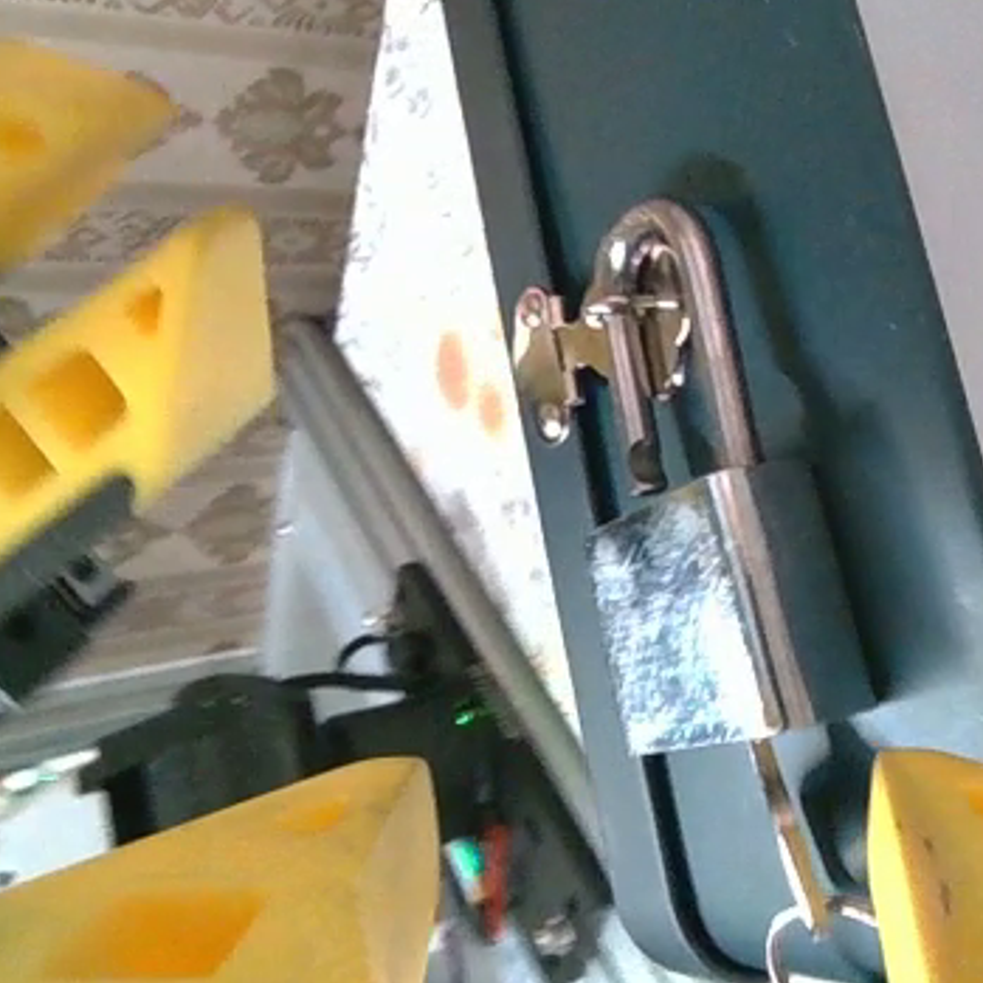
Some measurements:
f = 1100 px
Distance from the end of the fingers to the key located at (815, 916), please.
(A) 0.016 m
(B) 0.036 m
B
